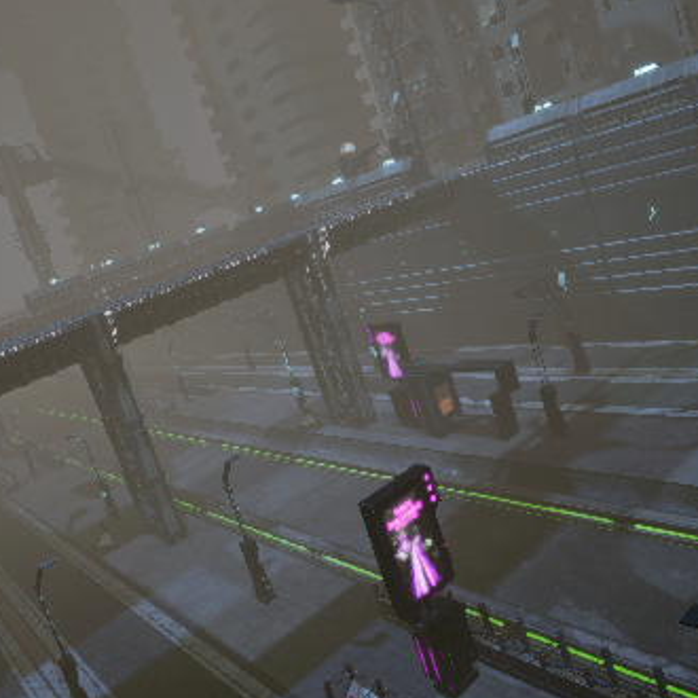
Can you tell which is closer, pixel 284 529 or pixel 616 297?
pixel 284 529

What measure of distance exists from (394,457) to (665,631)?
17083 mm

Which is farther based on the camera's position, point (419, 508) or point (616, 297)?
point (616, 297)

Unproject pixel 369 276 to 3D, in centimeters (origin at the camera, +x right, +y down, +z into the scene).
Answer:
(120, -593, 5572)

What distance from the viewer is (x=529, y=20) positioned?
55468mm

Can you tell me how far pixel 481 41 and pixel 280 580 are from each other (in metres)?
47.3

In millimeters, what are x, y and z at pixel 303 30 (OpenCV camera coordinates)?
(-5599, -36488, 76951)

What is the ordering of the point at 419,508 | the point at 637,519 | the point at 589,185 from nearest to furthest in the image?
the point at 419,508
the point at 637,519
the point at 589,185

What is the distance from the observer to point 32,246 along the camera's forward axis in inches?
2752

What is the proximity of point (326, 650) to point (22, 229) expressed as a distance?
6292 centimetres

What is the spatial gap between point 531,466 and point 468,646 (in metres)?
12.9

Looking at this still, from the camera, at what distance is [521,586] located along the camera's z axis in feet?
82.4

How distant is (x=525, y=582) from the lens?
2528 cm

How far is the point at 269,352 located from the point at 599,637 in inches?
2070

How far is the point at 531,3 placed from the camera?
5329cm

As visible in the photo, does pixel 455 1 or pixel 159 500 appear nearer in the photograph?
pixel 159 500

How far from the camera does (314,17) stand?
7628cm

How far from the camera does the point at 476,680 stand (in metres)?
19.8

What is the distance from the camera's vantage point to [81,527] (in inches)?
1495

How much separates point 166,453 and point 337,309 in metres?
20.3

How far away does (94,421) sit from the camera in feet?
223

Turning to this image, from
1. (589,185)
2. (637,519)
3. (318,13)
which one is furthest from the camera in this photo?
(318,13)

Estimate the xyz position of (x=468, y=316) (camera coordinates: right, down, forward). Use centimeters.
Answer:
(791, -237, 5009)
